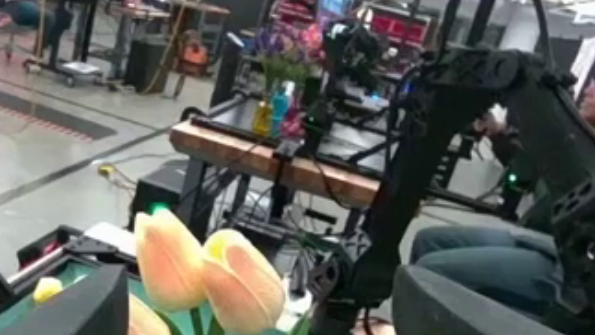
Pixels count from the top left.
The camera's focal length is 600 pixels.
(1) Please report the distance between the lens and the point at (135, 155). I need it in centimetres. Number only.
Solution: 421.6
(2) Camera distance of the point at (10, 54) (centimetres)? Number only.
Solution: 573.0
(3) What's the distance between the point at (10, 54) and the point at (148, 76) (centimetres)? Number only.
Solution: 144.8
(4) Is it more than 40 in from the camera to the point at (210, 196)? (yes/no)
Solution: Yes.
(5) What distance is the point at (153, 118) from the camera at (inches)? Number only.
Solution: 206.0
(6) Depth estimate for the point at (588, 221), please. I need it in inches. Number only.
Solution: 18.6
